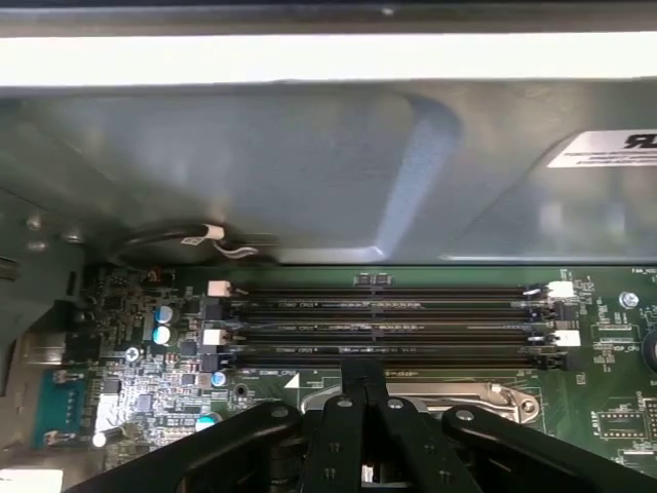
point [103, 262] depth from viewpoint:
0.191 m
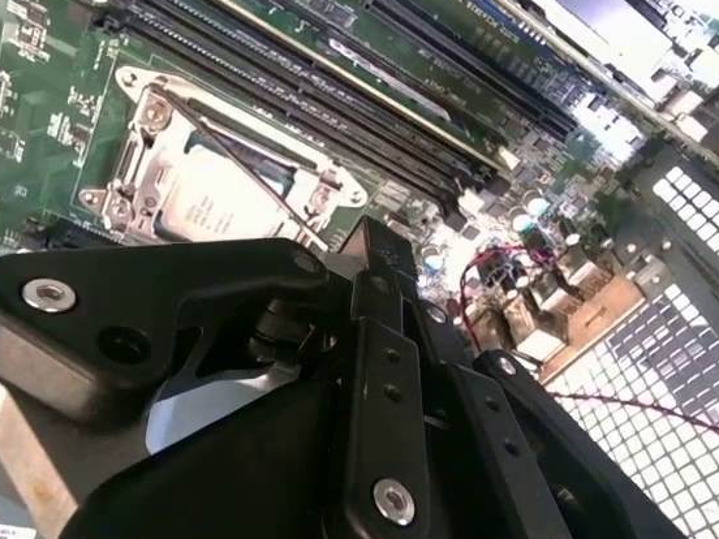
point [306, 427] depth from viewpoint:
0.077 m
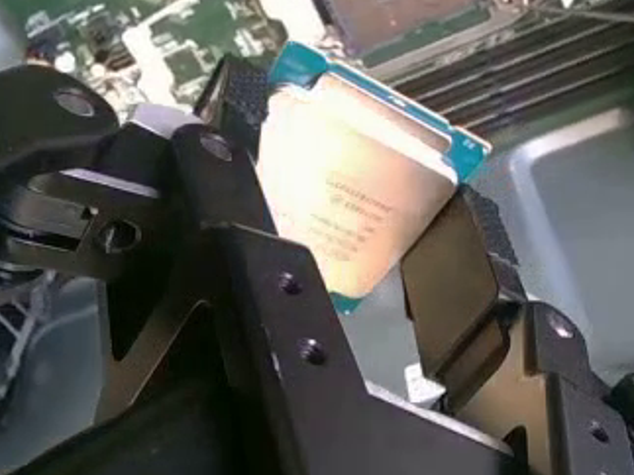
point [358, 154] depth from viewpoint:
0.144 m
